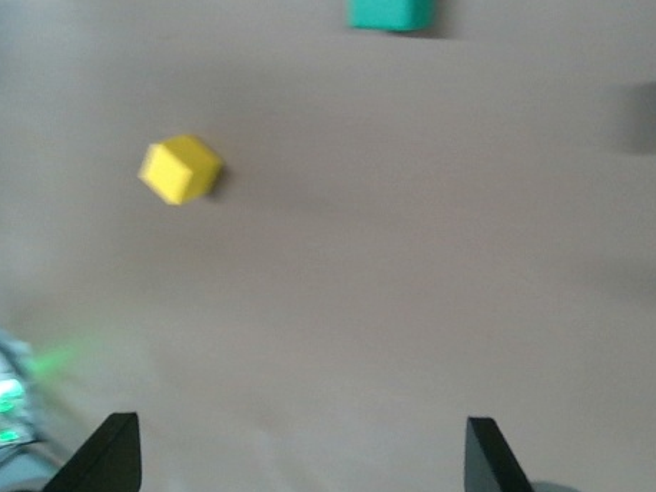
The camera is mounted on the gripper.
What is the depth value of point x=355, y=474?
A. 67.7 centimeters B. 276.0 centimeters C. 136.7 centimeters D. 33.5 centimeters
A.

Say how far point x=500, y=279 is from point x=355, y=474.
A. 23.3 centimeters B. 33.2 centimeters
B.

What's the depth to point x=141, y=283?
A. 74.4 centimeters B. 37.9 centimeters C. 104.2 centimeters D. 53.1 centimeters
A.

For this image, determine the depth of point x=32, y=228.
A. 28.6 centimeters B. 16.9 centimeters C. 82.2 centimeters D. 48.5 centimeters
C.

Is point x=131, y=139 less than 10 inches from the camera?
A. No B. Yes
A.

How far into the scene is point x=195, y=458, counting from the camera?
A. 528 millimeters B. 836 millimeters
B.

